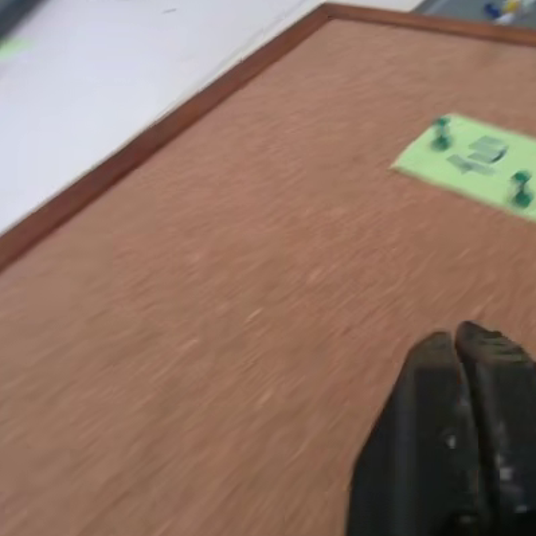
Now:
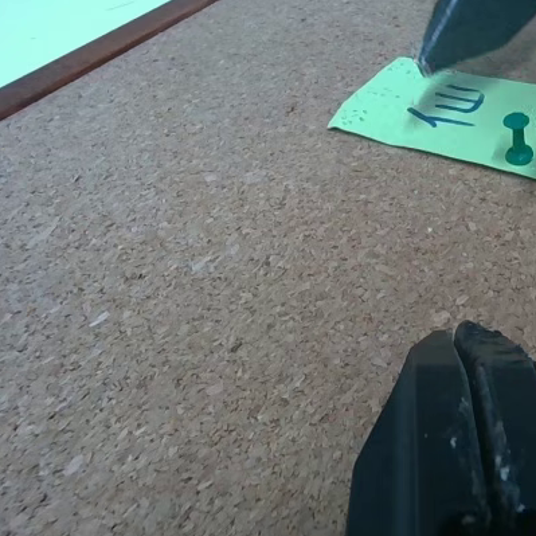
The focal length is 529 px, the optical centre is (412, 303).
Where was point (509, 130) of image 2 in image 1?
[521, 178]
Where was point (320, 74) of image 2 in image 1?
[372, 130]
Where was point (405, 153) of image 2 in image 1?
[444, 194]
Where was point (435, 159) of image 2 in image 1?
[467, 199]
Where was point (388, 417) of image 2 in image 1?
on the gripper
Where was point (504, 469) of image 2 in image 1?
on the gripper
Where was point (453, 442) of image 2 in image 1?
on the gripper
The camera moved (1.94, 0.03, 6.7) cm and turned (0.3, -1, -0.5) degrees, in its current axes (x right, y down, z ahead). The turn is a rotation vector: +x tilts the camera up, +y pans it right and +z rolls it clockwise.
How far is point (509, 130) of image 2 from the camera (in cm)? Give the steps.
In image 1: (521, 178)
Lens distortion: small
Without the rotation = (521, 178) rotated by (-0.3, 1, 0.5) degrees = (532, 181)
Parallax in y = 181 - 130 = 51 px
Pixels from centre = 181 - 303 = -122 px
Depth = (focal length * move down - pixels from centre * move ahead) / parallax = (529 * 0.03 - (-122) * 6.7) / 51 = (15.87 - (-817.4)) / 51 = 833.27 / 51 = 16.3 cm
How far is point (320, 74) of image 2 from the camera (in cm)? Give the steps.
In image 1: (372, 130)
Lens distortion: small
Without the rotation = (372, 130) rotated by (-0.3, 1, 0.5) degrees = (383, 133)
Parallax in x = 383 - 320 = 63 px
Pixels from centre = 383 - 412 = -29 px
Depth = (focal length * move right - pixels from centre * move ahead) / parallax = (529 * 1.94 - (-29) * 6.7) / 63 = (1026.26 - (-194.3)) / 63 = 1220.56 / 63 = 19.4 cm
